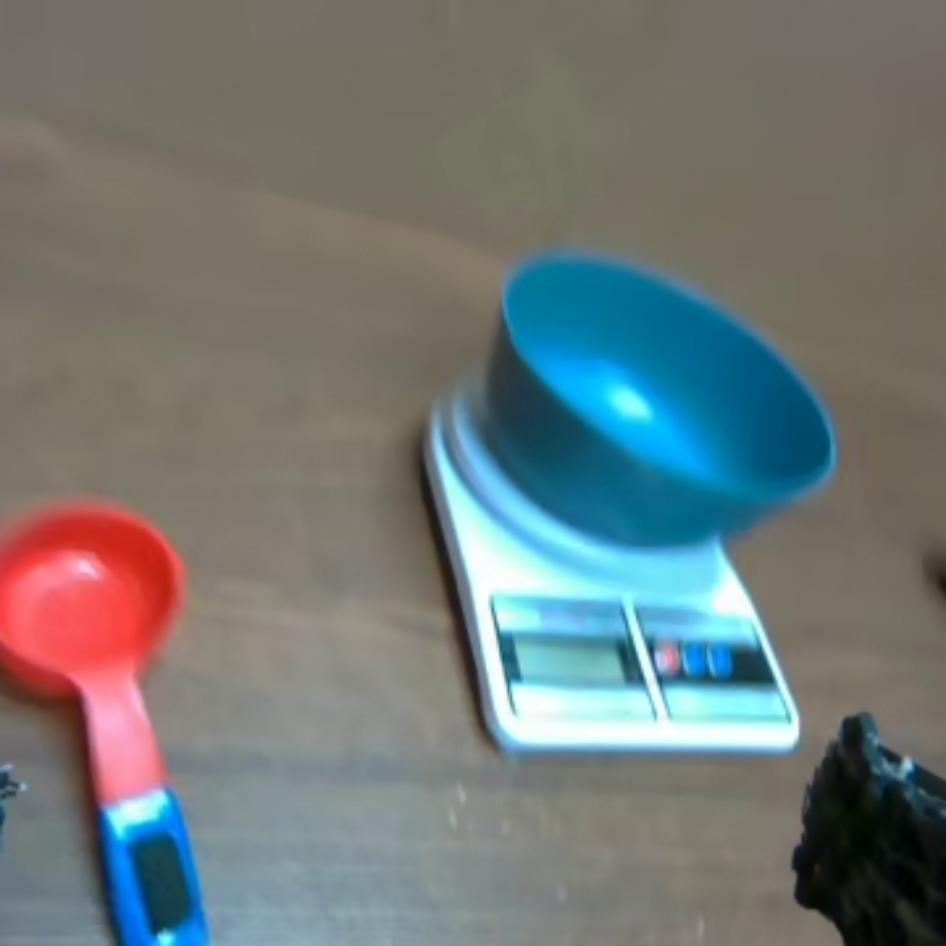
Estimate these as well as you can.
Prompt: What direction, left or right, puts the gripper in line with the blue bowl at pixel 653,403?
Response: Right

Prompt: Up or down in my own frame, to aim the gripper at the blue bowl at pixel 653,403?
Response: Down

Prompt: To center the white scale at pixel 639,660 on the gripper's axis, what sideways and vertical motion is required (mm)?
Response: Right: 95 millimeters, down: 162 millimeters

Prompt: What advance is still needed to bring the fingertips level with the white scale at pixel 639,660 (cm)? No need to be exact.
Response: 22 centimeters

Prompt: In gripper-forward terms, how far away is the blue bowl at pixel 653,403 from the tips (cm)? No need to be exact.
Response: 37 centimeters

